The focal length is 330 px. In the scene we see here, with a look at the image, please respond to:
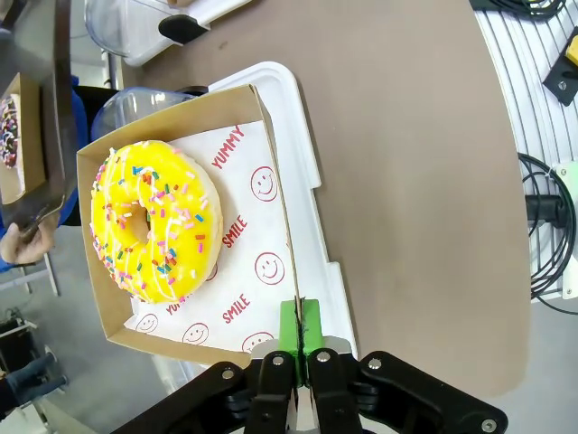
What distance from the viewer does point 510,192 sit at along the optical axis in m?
0.333

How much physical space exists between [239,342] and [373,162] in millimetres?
290

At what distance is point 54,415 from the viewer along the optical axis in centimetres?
379.1

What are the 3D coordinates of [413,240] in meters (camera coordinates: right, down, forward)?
(0.158, 0.024, 0.392)

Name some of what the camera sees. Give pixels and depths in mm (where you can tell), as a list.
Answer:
- yellow sprinkled donut (153, 221)
- brown cardboard box (246, 261): 179 mm

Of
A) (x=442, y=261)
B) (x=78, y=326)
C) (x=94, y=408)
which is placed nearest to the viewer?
(x=442, y=261)

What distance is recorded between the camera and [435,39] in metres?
0.333

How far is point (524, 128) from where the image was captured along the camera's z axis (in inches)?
16.57

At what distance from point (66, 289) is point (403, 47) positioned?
3140 mm

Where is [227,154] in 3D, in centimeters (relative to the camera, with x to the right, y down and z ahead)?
(-3.4, -3.7, 17.7)

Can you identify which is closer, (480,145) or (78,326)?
(480,145)

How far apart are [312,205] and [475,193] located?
20.7cm

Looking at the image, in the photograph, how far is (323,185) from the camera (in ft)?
1.395

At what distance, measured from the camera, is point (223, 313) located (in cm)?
18.6

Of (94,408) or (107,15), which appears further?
(94,408)

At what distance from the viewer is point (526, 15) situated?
0.363 metres

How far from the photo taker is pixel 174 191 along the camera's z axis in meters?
0.152

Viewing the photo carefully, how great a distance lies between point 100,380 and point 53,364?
4.095 ft
